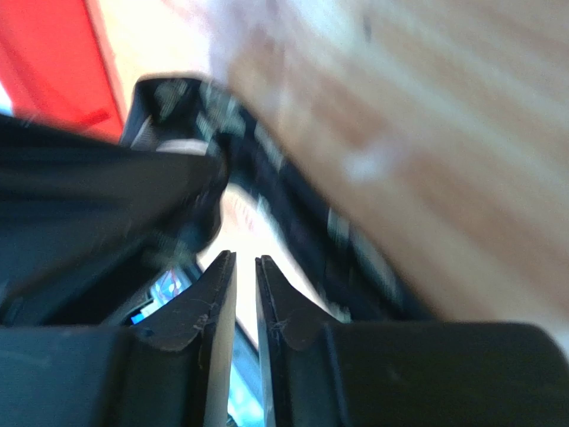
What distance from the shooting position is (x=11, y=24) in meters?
0.231

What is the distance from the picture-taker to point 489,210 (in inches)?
3.19

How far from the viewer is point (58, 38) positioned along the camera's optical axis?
261 millimetres

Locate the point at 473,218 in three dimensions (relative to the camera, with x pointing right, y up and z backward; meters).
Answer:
(0.040, -0.001, -0.085)

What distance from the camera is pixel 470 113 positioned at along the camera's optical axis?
0.074m

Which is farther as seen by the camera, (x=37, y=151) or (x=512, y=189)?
(x=37, y=151)

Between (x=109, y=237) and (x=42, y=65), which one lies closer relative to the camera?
(x=109, y=237)

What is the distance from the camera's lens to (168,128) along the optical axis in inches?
6.30

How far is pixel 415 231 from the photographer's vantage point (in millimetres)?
102

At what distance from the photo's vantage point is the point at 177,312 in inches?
3.24

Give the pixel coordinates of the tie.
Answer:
(299, 222)

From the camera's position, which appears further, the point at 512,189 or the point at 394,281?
the point at 394,281

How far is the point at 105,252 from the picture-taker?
0.100m

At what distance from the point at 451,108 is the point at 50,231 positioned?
101mm

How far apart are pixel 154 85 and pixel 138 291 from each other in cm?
8.6

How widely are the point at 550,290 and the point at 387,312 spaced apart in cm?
4.7

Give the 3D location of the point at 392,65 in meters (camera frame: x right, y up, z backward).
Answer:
(0.022, 0.031, -0.083)
